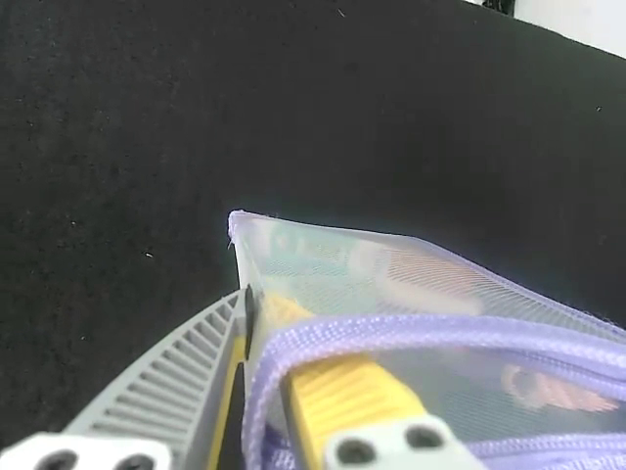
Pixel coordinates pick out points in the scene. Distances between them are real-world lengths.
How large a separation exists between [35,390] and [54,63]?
195mm

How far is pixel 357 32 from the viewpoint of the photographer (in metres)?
0.32

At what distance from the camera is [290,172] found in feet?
0.98

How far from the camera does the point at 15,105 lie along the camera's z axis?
0.27 meters

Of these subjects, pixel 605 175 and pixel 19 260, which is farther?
pixel 605 175

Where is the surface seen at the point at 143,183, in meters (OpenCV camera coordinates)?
(-0.099, -0.028, 0.278)

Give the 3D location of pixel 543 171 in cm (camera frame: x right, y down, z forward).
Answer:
(18.7, -4.4, 34.6)

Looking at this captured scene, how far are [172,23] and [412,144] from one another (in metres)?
0.18

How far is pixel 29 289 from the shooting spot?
0.848 feet

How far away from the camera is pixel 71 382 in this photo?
25.9 centimetres

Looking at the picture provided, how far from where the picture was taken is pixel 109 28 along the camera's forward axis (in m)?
0.28

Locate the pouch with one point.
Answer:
(421, 304)

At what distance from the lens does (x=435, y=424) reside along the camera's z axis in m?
0.08

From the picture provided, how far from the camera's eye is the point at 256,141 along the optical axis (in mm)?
297

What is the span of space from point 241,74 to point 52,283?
0.17 m

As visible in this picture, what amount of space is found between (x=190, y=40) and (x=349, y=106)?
0.12m
